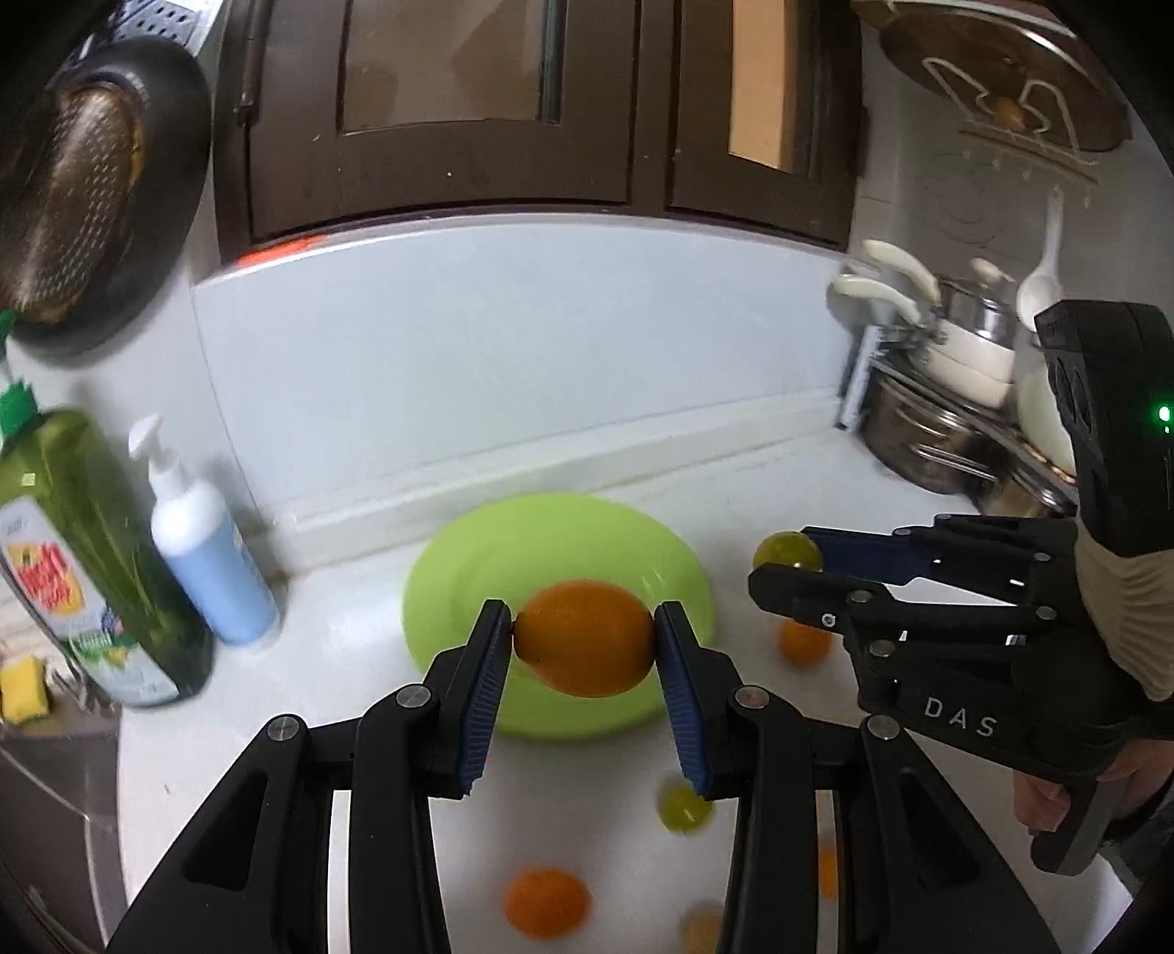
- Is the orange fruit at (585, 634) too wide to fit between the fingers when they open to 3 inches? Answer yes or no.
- No
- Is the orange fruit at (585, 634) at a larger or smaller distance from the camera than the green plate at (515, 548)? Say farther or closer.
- Closer
